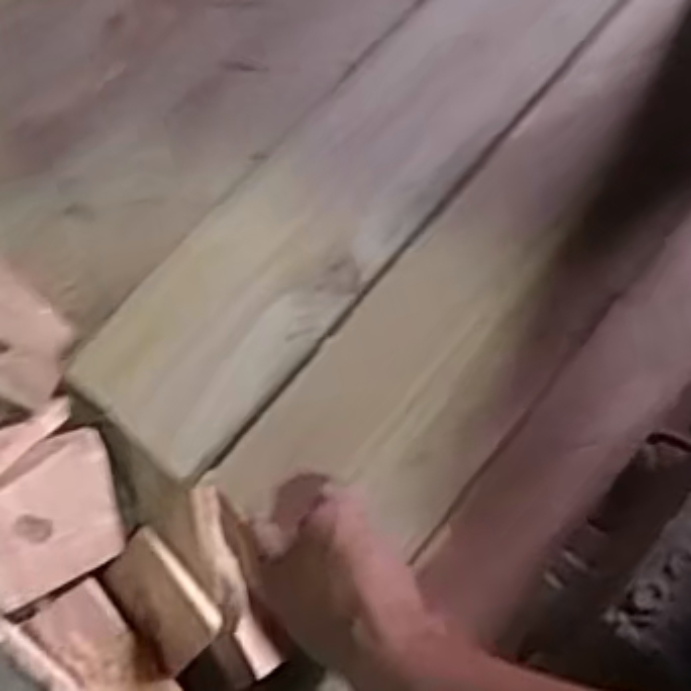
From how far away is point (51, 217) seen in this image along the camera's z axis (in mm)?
687

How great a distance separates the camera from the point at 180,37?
0.709m

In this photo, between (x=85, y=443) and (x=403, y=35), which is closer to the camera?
(x=403, y=35)

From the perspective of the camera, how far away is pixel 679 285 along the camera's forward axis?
65.8 cm

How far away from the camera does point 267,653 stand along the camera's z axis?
4.095 ft

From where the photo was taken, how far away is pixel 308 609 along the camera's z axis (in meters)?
0.532

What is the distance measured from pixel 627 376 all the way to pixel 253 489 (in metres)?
0.224

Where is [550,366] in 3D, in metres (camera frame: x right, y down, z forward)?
(0.119, 0.012, 0.654)

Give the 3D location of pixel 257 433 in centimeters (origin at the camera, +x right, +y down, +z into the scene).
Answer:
(-5.0, 5.0, 65.4)

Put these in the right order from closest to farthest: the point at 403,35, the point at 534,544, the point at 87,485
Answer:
the point at 534,544
the point at 403,35
the point at 87,485

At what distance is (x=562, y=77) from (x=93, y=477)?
774mm

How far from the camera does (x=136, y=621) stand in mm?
1289

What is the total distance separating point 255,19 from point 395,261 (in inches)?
7.06

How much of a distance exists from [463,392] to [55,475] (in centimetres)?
71.8

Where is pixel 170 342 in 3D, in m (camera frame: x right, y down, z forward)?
(-0.101, -0.002, 0.664)

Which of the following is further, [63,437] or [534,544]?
[63,437]

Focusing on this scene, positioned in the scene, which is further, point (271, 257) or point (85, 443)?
point (85, 443)

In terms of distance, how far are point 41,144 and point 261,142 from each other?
0.134m

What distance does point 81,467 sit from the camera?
4.148 feet

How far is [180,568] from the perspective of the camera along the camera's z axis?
4.169ft

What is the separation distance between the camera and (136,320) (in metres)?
0.666

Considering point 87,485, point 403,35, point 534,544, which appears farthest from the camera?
point 87,485

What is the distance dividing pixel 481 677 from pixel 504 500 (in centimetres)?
19.9
